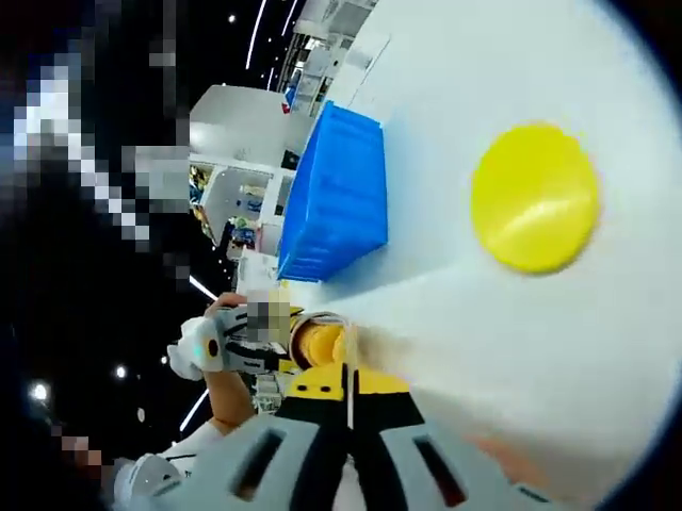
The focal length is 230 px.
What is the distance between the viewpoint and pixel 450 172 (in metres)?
0.132

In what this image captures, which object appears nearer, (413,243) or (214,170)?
(413,243)

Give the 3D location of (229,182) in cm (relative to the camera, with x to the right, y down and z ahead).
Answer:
(-80.0, -47.7, 124.5)

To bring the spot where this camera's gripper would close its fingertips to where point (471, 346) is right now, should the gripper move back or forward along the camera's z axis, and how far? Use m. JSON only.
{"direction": "back", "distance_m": 0.030}

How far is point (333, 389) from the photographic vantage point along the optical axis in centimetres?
8.0

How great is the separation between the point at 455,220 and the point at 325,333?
126 mm

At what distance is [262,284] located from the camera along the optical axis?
1.179m

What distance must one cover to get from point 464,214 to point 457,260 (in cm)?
2.7

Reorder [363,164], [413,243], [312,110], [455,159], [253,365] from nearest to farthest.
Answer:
1. [455,159]
2. [413,243]
3. [363,164]
4. [253,365]
5. [312,110]

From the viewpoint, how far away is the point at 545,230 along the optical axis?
0.064m

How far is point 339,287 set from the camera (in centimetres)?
28.9

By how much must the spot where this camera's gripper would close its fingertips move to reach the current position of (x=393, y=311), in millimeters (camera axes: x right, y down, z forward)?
(21, -12, 43)

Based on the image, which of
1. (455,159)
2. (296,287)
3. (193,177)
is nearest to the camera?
(455,159)

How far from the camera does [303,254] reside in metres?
0.225

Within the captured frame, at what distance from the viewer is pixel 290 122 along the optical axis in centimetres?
247.6

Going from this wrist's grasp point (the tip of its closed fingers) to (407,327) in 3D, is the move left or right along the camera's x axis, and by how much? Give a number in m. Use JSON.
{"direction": "right", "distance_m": 0.028}

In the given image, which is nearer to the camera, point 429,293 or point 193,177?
point 429,293

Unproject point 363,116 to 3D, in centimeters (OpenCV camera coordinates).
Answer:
(1.3, -16.2, 22.4)

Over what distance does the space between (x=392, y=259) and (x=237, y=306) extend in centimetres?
25.7

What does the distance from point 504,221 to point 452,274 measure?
1.82 inches

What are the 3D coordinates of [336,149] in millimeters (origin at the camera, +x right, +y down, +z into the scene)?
(-15, -99, 192)

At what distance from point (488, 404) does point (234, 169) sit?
146.7 cm

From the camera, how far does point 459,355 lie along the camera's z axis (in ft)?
0.338

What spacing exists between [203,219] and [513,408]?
5.279 ft

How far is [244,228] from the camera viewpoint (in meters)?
1.292

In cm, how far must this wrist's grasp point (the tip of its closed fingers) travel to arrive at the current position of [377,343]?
6.0

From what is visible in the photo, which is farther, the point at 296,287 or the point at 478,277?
the point at 296,287
